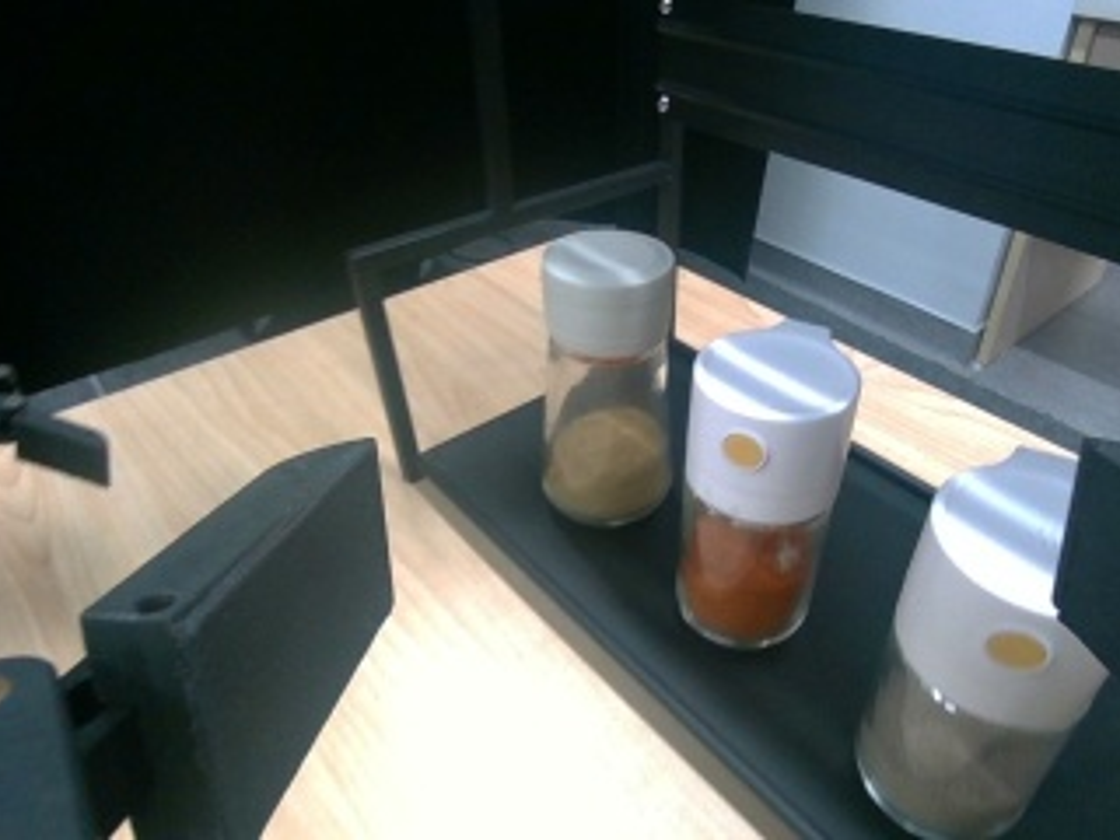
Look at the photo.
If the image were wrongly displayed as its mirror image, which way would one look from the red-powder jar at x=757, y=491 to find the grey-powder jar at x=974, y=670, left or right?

Left.

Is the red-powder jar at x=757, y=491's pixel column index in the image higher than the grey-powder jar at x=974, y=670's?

No.

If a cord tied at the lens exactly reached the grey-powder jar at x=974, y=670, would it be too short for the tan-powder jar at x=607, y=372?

Yes.

